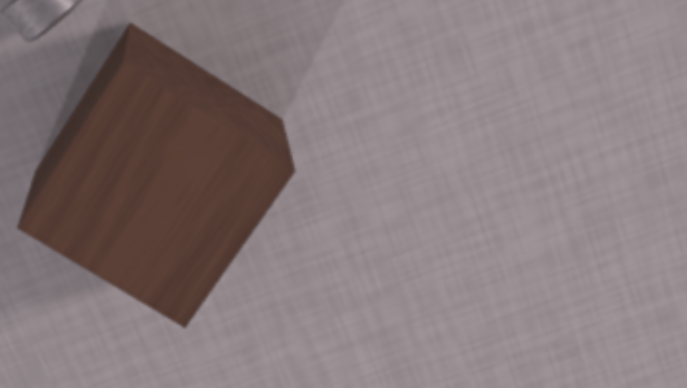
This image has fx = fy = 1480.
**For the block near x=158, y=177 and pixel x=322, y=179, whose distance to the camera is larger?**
Pixel x=322, y=179.

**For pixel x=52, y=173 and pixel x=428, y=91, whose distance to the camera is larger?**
Pixel x=428, y=91.

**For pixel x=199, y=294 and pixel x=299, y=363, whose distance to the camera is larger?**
Pixel x=299, y=363.

